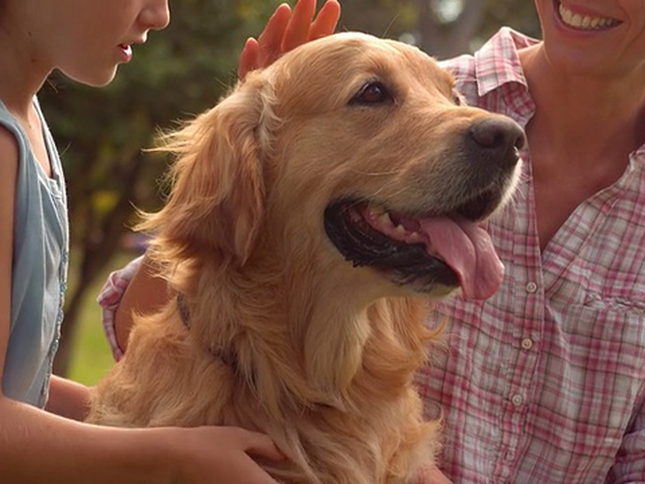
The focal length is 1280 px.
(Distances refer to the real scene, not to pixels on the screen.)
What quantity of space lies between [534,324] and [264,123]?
105 centimetres

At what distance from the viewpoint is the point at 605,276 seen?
395 centimetres

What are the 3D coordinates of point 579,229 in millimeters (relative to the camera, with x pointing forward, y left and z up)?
(3920, -787, 39)

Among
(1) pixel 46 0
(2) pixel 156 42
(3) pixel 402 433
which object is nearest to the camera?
(1) pixel 46 0

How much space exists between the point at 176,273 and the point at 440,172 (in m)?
0.75

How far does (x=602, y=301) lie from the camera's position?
391 centimetres

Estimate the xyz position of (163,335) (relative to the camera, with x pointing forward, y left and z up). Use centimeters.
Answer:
(340, 42, -25)

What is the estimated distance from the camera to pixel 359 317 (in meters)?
3.45

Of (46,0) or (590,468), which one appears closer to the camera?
(46,0)

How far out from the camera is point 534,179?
4.02 metres

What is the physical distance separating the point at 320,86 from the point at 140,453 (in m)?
1.13

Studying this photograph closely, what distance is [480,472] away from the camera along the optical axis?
12.8 feet

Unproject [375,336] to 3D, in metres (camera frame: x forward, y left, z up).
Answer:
(3.51, -0.15, -0.26)

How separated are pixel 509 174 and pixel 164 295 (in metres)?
1.12

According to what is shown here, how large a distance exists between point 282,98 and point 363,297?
1.96 ft

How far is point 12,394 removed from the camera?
3.00 m

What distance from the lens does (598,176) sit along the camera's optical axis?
406 cm

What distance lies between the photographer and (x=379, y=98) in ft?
11.4

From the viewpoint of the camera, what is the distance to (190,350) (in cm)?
333

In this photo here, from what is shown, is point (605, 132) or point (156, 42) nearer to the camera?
point (605, 132)

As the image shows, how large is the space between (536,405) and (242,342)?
1076 mm

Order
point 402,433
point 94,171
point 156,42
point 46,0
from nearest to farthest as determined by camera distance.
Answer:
point 46,0 → point 402,433 → point 156,42 → point 94,171

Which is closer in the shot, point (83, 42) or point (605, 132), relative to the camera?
point (83, 42)
